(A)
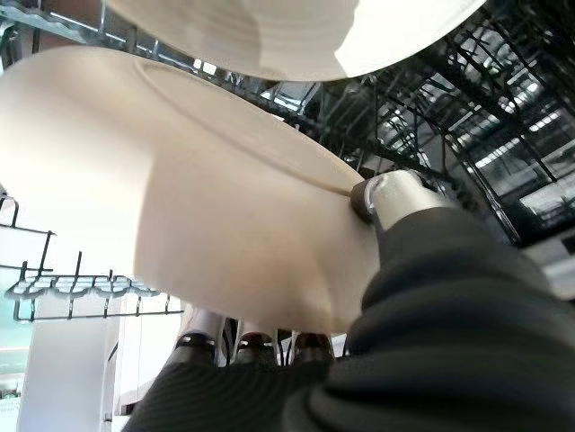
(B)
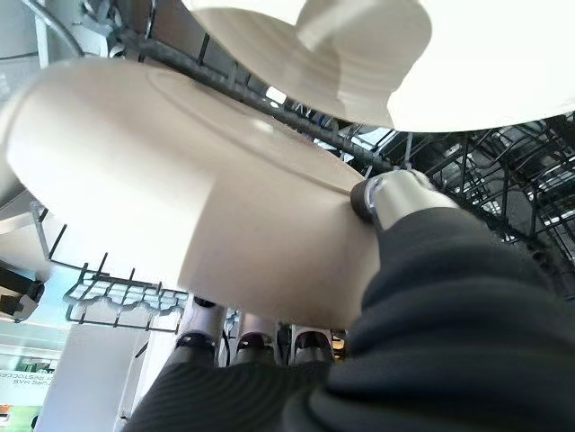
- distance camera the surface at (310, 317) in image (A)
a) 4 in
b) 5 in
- a
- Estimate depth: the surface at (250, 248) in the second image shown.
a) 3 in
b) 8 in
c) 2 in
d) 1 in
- a
